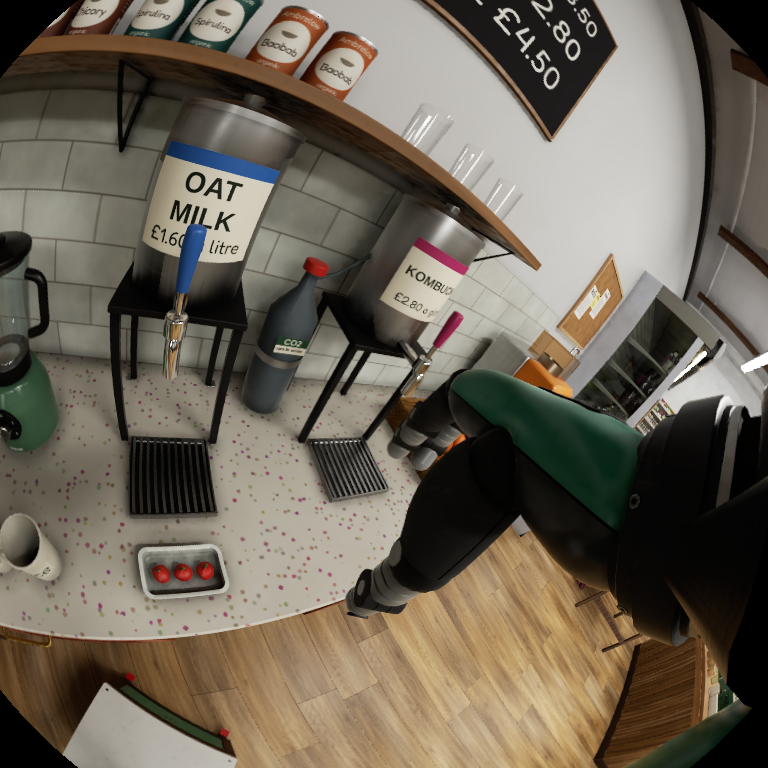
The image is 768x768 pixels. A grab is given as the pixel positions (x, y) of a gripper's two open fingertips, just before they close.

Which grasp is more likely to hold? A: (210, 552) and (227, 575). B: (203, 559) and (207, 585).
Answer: B

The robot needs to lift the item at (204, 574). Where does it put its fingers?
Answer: [[199, 559], [210, 585]]

